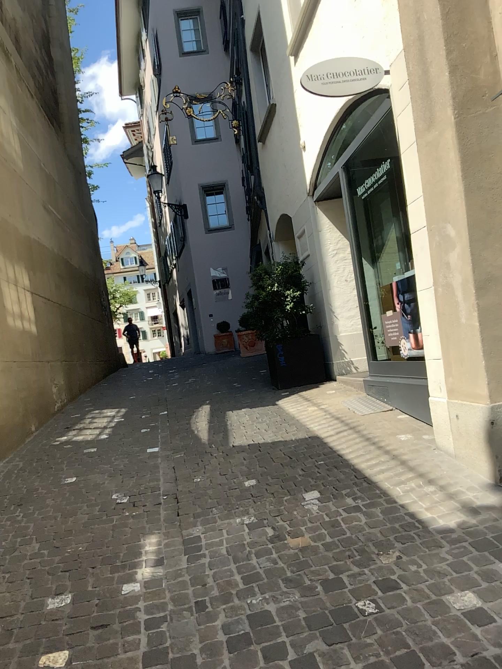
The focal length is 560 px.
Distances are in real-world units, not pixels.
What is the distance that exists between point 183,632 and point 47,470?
2.71 m

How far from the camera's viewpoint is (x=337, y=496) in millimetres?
3305

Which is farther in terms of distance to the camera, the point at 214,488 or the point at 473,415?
the point at 214,488

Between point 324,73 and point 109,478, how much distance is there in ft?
11.3

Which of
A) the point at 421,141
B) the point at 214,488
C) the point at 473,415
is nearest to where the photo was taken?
the point at 473,415

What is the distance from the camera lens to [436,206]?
347cm

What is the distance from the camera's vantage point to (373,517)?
2.97 meters

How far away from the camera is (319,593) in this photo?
93.5 inches

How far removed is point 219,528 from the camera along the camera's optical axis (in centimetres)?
315

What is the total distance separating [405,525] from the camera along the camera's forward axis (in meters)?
2.84

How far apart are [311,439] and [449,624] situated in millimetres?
2424

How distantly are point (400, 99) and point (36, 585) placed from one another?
3.67m

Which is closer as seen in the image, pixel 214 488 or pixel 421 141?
pixel 421 141

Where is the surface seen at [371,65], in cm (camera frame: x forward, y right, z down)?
(408, 87, -195)

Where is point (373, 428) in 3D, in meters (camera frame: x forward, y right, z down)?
(4.52, 0.98, 0.78)

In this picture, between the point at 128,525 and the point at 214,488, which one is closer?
the point at 128,525

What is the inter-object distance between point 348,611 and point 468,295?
1851mm

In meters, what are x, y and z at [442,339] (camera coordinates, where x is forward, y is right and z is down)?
(3.50, 1.19, 0.04)

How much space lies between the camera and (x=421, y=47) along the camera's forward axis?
3.47 metres

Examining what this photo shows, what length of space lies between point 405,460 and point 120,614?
2.10 metres

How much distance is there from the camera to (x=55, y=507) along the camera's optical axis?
375 cm

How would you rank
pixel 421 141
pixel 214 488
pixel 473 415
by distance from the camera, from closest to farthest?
pixel 473 415
pixel 421 141
pixel 214 488

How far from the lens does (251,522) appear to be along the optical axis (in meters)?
3.15
